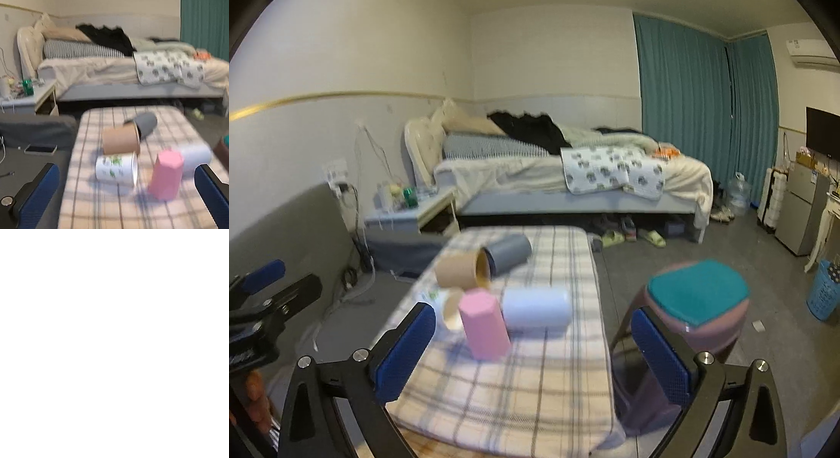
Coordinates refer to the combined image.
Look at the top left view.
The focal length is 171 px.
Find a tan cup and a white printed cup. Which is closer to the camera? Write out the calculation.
Tan cup: pixel (119, 140), depth ≈ 40.4 cm
White printed cup: pixel (116, 169), depth ≈ 33.1 cm
Depths: 33.1 < 40.4
Answer: white printed cup
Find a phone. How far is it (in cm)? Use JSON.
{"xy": [40, 149], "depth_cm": 74.5}
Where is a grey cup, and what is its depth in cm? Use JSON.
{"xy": [146, 123], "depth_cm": 50.1}
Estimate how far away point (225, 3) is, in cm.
244.7
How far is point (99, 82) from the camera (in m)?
1.435
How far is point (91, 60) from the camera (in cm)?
143.1
